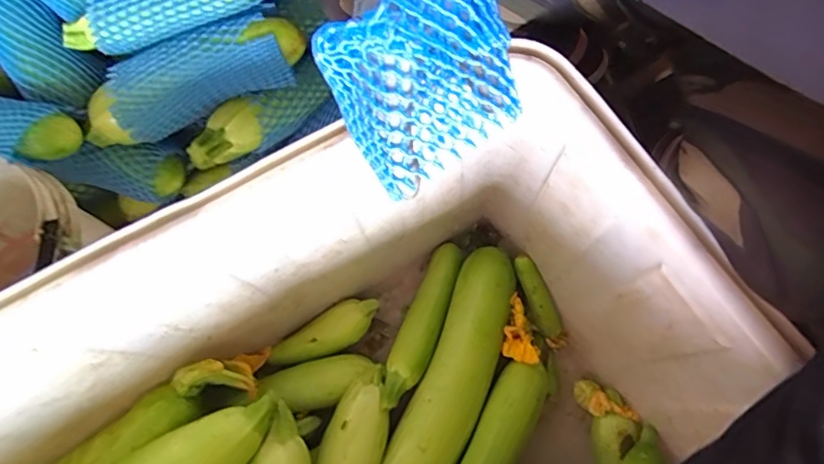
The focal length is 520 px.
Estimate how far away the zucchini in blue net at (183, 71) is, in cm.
50.8
